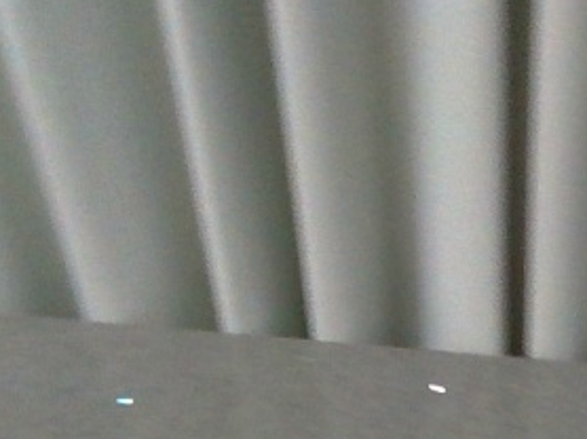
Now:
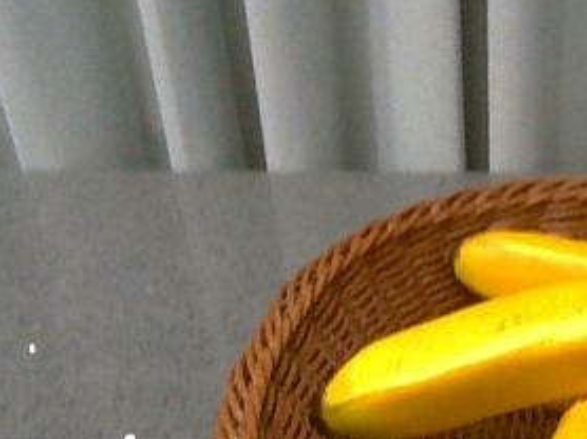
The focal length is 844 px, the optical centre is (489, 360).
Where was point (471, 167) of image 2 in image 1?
[514, 349]
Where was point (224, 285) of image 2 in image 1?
out of view
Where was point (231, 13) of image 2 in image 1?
[285, 191]
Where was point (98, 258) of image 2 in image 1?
out of view
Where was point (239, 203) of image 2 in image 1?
[279, 385]
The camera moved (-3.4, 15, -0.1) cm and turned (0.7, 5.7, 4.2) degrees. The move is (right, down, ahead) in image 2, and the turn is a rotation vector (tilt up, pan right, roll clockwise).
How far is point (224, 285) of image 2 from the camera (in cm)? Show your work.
Same point in image 1: out of view, so can't triangulate
Depth by eye ≈ 48.5 cm
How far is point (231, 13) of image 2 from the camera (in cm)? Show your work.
Same point in image 1: (285, 191)
Lens distortion: small
Corrected for the turn = (285, 191) rotated by (-0.7, -5.7, -4.2) degrees = (182, 216)
Parallax in y = 216 - 13 = 203 px
Pixels from centre = 216 - 360 = -144 px
Depth = (focal length × move down - pixels from centre × move ahead) / parallax = (844 × 15 - (-144) × (-0.1)) / 203 = (12660 - 14.4) / 203 = 12645.6 / 203 = 62.3 cm
